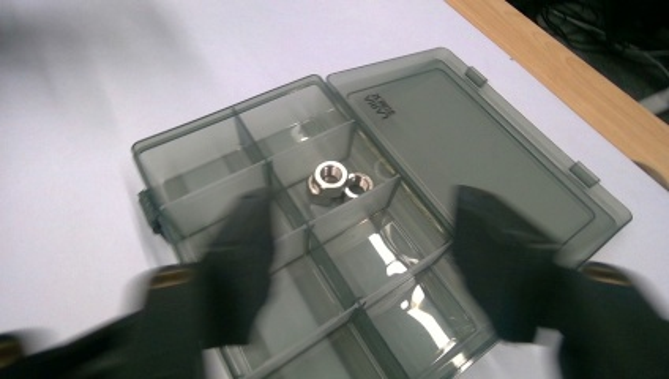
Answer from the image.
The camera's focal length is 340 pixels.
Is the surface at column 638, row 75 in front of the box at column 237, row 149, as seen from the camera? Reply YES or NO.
NO

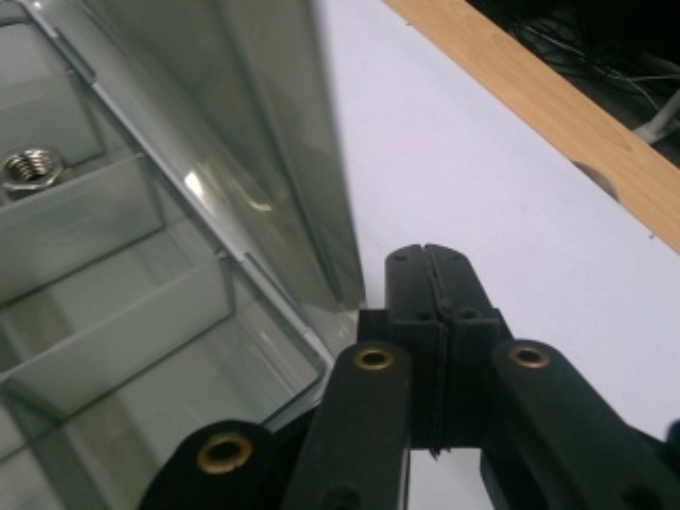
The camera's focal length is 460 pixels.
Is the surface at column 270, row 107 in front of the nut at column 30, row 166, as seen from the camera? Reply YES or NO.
NO

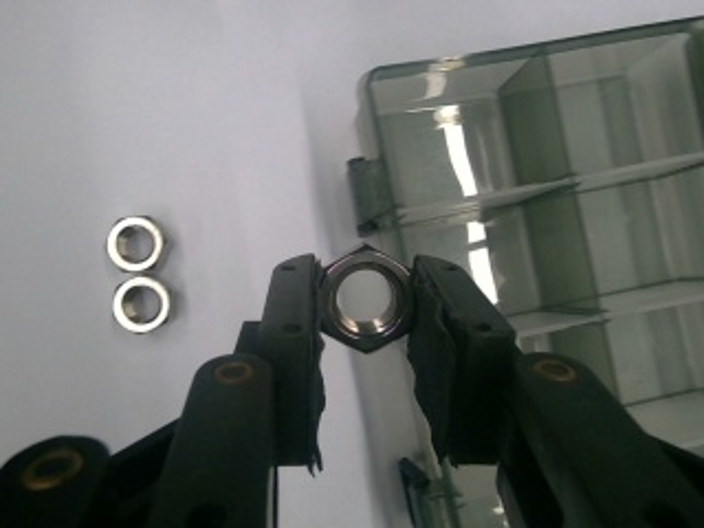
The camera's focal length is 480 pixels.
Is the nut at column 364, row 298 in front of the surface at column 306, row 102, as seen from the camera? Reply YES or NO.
YES

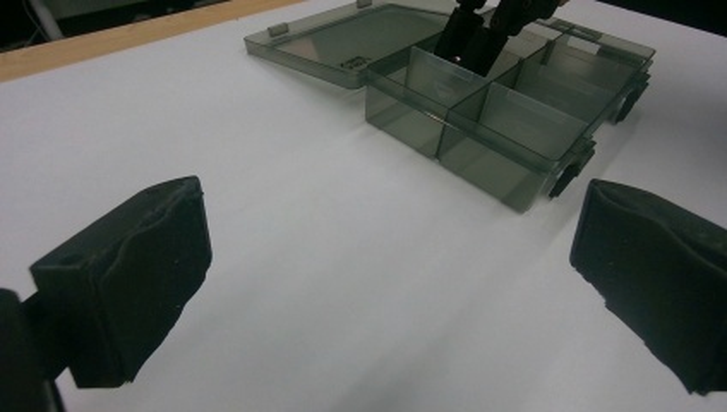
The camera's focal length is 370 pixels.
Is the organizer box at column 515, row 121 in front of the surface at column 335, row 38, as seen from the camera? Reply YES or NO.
YES

